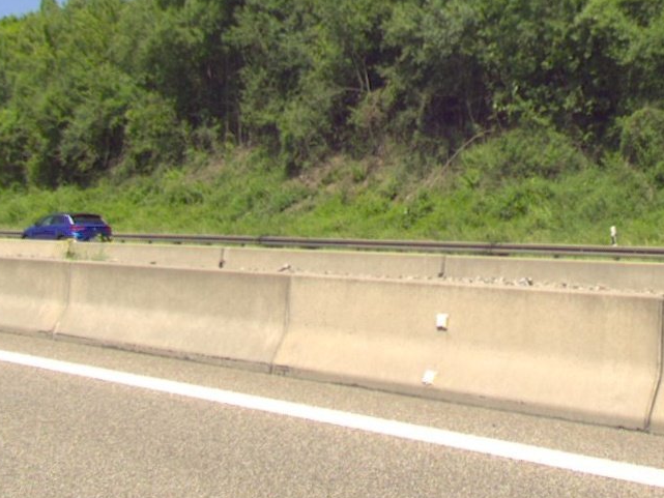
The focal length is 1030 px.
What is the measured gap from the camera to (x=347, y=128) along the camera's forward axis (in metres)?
46.5

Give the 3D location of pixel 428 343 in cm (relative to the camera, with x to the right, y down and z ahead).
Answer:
(73, 69, 780)

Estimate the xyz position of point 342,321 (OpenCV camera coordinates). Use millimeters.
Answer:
(91, 567, 8473)

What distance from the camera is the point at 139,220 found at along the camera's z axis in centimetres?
5251

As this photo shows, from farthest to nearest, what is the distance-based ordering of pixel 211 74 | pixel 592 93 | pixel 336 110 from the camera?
1. pixel 211 74
2. pixel 336 110
3. pixel 592 93

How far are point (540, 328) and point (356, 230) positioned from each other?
33.9 meters

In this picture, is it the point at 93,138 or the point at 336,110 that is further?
the point at 93,138

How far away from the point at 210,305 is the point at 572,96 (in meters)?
32.4

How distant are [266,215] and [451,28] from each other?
12.5m

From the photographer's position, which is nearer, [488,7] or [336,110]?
[488,7]

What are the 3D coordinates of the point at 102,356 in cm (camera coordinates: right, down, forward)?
(-224, 101, 1034)

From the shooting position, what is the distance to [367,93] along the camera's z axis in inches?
1988

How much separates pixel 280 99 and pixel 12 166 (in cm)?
2591

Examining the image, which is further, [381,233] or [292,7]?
[292,7]

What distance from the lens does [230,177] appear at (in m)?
53.6

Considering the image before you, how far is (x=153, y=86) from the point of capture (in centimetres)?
5766

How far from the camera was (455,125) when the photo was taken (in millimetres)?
47820

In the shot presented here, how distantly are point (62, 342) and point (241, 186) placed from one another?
4122 centimetres

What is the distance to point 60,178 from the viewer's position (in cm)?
6313

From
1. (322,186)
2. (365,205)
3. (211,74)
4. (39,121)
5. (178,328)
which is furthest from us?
(39,121)

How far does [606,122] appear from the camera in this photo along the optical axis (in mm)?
41608

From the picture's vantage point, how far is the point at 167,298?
10.1m

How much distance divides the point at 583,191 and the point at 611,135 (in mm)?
3872
